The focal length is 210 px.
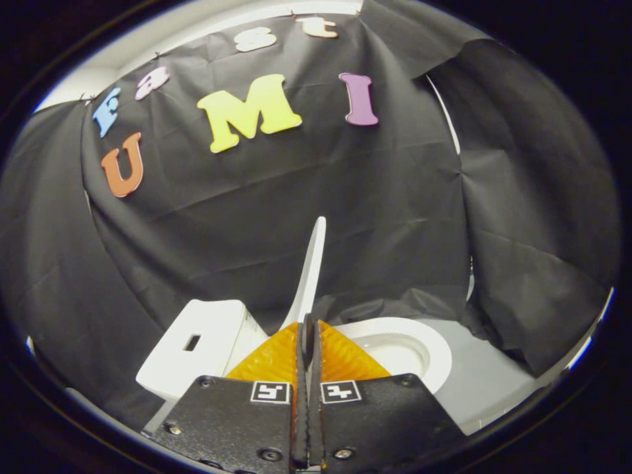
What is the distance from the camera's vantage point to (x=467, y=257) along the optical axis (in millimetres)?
924

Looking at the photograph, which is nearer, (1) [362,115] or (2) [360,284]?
(1) [362,115]

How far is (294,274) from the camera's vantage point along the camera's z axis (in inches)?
41.47

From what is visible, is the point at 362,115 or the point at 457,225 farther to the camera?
the point at 457,225

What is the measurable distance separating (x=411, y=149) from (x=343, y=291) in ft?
3.035

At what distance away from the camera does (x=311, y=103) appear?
72.8 centimetres

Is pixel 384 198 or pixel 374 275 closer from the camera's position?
pixel 384 198

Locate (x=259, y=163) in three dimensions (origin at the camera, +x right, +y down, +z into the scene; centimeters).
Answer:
(-23.7, -35.4, 82.0)

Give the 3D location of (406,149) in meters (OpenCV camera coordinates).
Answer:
(0.419, -0.464, 0.833)

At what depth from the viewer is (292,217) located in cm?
93.9

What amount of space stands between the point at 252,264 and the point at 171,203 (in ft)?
1.757

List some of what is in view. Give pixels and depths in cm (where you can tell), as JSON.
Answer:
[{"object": "open bowl", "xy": [409, 349], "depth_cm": 45.4}, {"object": "toilet lid", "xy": [309, 270]}, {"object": "black cloth wall", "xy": [278, 197], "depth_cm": 89.3}, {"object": "cistern", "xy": [192, 352], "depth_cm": 31.8}, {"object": "pale grey floor", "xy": [485, 386]}]

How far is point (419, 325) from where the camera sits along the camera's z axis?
1.518 ft

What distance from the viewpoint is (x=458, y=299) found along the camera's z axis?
1.025m

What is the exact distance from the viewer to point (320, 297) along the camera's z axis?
1167mm

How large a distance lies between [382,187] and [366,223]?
216mm

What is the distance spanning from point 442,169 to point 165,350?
124.1 centimetres

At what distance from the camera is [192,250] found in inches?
36.68
